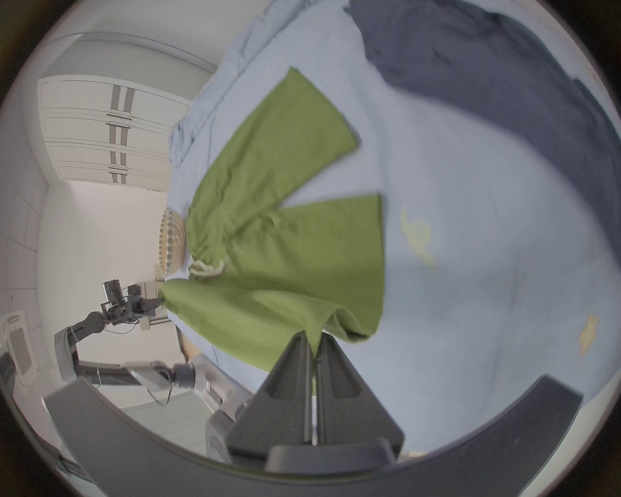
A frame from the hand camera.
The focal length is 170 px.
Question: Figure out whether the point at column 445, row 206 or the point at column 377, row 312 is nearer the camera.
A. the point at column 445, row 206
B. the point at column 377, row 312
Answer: A

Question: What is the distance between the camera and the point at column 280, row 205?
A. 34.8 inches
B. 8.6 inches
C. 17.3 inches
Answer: B

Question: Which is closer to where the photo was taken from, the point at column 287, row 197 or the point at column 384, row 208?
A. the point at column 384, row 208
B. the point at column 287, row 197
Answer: A

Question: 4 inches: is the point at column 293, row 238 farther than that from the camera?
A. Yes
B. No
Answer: A

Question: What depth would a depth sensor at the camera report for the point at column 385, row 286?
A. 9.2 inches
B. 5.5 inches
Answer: B

